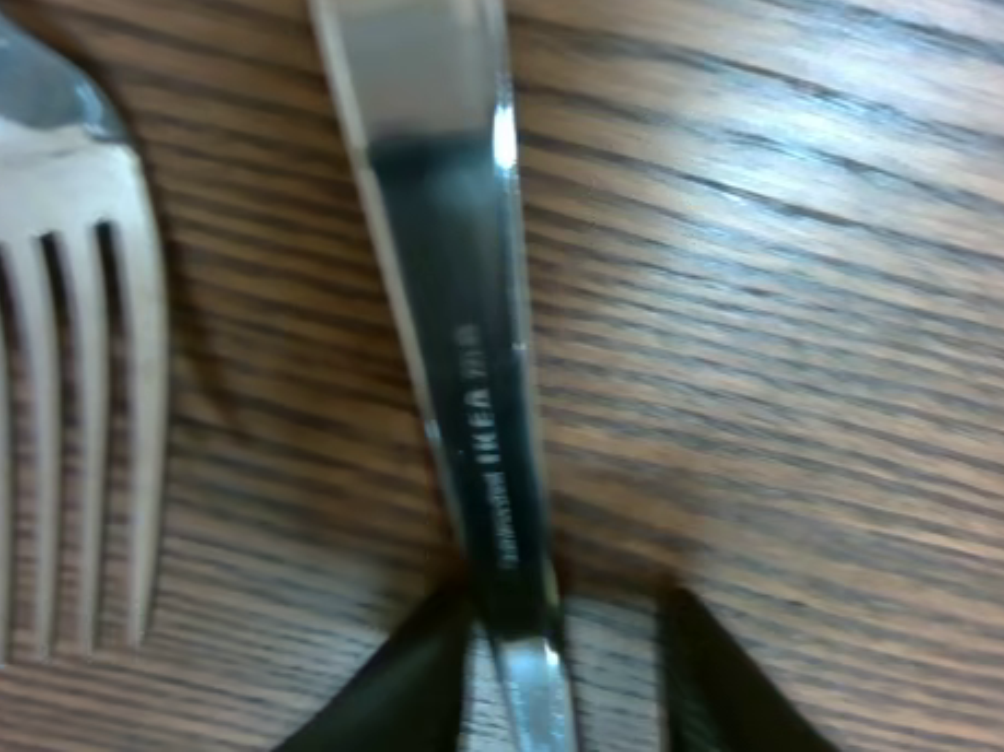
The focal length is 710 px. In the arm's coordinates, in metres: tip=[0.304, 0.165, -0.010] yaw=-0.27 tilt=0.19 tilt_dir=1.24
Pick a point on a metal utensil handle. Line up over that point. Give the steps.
Metal utensil handle: pixel (438, 252)
Where the gripper would land: (559, 612)
Offset right in the picture ≈ -0.014 m
Offset up in the picture ≈ 0.048 m
Picture right, in the arm's axes = (cos(yaw), sin(yaw)) = (cos(-0.27), sin(-0.27)) = (0.964, -0.267)
Picture up, in the arm's axes = (-sin(yaw), cos(yaw)) = (0.267, 0.964)
Move = offset right × picture right + offset up × picture up = -0.014 × (0.964, -0.267) + 0.048 × (0.267, 0.964) = (-0.001, 0.050) m
Target = tip + move = (0.304, 0.165) + (-0.001, 0.050) = (0.303, 0.215) m
Distance to move = √((-0.001)² + 0.050²) = 0.050 m
Already lined up (within 0.02 m)? 0.050 ≥ 0.02, so no
